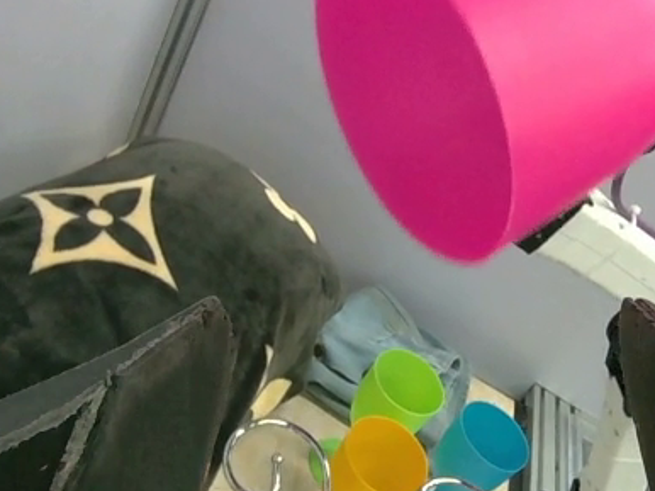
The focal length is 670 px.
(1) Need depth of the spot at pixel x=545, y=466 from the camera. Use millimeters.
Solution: about 927 millimeters
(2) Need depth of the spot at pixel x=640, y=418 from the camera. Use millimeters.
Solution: about 127 millimeters
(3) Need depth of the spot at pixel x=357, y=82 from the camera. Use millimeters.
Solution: about 174 millimeters
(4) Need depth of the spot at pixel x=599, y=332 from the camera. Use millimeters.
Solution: about 977 millimeters
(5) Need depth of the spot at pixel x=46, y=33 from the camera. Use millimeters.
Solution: about 700 millimeters
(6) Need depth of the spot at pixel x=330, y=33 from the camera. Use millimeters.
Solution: about 173 millimeters
